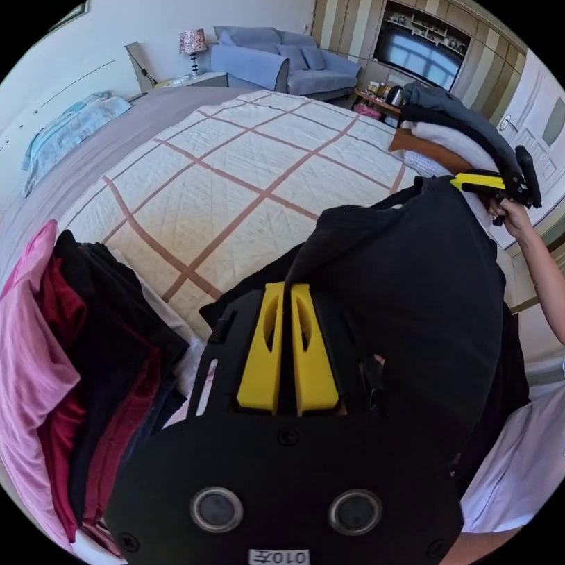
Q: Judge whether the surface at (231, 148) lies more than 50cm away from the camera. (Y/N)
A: N
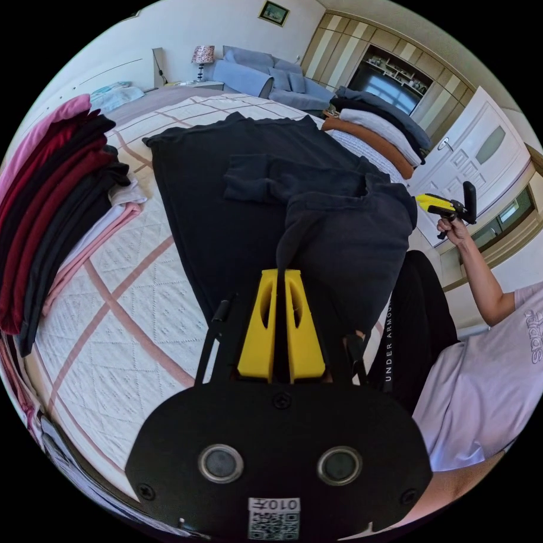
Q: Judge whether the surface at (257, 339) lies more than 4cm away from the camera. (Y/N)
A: Y
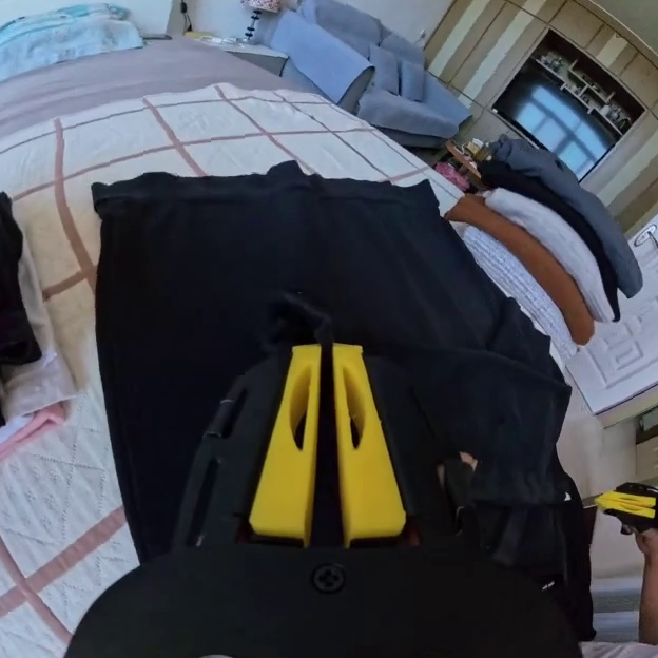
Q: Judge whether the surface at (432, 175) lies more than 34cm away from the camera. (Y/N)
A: Y
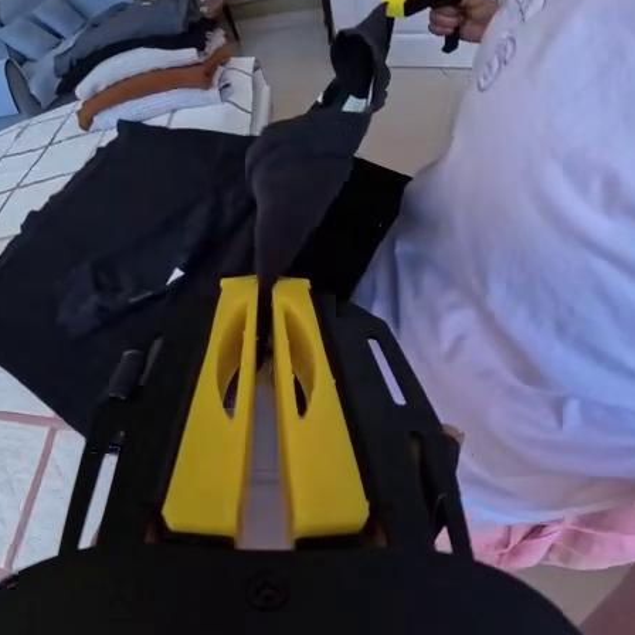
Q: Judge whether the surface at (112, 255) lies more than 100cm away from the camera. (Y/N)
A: N
